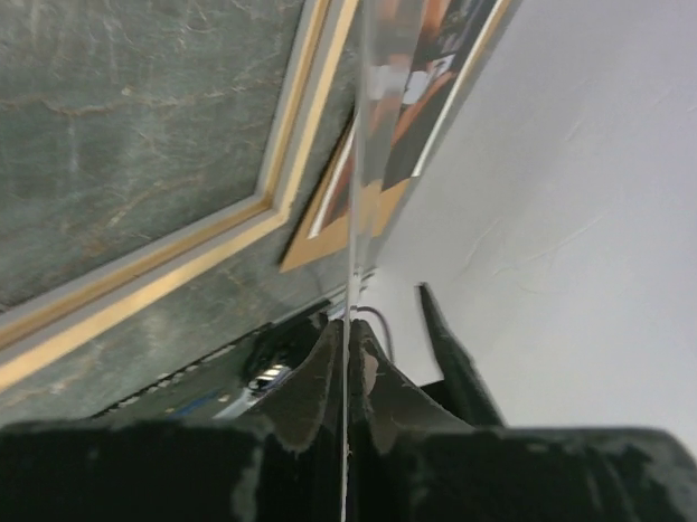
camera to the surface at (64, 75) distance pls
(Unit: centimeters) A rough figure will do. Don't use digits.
seventeen centimetres

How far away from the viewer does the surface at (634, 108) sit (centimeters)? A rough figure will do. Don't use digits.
seventy-one centimetres

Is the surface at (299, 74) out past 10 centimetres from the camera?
yes

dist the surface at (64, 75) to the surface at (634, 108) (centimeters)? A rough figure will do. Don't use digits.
seventy-seven centimetres

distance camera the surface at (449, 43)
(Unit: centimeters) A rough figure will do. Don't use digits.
fifty centimetres

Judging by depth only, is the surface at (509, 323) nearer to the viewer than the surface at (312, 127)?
no

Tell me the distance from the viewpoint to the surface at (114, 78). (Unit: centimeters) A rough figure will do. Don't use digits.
nineteen centimetres

